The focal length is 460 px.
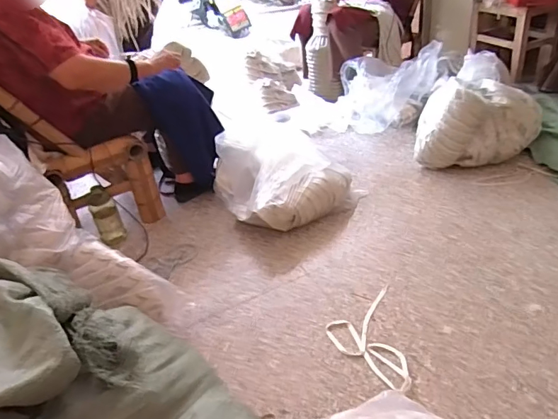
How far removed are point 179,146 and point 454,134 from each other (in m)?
0.971

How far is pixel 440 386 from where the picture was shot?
0.997 metres

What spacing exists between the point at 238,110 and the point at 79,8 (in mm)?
1141

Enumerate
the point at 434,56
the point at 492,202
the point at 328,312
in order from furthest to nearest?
the point at 434,56 → the point at 492,202 → the point at 328,312

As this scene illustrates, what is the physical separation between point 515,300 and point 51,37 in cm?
140.6

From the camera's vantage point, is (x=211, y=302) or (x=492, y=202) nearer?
(x=211, y=302)

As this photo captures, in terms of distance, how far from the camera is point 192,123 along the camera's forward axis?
1643mm

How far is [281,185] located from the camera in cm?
144.8

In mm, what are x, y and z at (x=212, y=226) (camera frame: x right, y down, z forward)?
(-225, 57, 1564)

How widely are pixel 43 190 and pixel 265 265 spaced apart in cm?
63.2

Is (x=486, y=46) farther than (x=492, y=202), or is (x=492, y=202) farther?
(x=486, y=46)

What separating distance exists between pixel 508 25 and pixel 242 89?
128.2 centimetres

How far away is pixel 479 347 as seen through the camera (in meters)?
1.068

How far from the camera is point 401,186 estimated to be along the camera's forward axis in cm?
162.9

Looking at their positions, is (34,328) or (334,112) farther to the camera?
(334,112)

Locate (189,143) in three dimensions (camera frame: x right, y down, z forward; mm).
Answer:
(-325, -240, 1668)

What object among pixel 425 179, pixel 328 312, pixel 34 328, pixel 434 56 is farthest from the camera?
pixel 434 56

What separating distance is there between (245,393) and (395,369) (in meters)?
0.342

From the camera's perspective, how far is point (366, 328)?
1.148 m

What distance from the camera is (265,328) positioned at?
1.183 meters

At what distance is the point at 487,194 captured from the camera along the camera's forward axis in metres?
1.522

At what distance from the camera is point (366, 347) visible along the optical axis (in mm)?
1099

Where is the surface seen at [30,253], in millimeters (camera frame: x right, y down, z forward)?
(-538, 96, 996)
